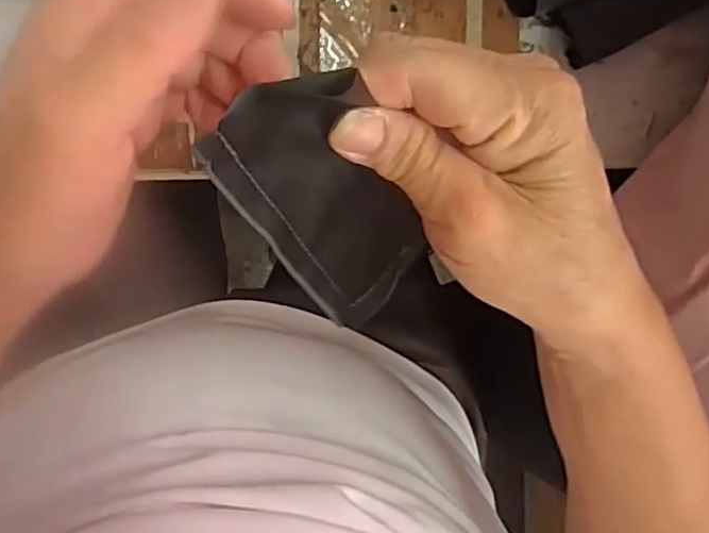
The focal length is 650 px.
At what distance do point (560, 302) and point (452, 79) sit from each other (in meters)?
0.073

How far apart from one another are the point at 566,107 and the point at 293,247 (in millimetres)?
91

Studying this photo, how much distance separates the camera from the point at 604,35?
15.89 inches

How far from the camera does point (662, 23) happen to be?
16.49 inches

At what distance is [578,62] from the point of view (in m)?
0.403

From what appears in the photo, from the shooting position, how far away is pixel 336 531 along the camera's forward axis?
10.55 inches

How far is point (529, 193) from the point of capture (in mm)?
192

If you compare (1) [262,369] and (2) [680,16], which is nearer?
(1) [262,369]

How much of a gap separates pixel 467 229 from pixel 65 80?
11.7 centimetres

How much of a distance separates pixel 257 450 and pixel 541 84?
20.8 centimetres

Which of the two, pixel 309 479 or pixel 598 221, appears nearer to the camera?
pixel 598 221

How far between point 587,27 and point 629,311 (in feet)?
0.781

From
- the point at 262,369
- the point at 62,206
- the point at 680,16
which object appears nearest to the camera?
the point at 62,206

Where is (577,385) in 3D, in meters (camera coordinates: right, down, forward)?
(0.073, 0.038, 0.252)

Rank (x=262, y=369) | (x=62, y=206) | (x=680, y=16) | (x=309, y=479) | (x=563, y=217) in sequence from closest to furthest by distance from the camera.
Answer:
(x=62, y=206) < (x=563, y=217) < (x=309, y=479) < (x=262, y=369) < (x=680, y=16)

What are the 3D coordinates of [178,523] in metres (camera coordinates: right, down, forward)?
(-0.068, 0.095, 0.258)

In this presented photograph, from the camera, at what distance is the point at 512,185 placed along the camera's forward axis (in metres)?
0.193

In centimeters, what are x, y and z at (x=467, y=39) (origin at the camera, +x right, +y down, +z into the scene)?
(6.4, -13.2, 37.9)

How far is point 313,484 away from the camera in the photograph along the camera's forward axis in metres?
0.291

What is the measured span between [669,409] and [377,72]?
15.2cm

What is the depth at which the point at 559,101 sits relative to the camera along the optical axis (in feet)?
0.597

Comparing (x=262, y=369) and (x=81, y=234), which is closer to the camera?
(x=81, y=234)

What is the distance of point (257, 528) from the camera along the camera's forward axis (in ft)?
0.865
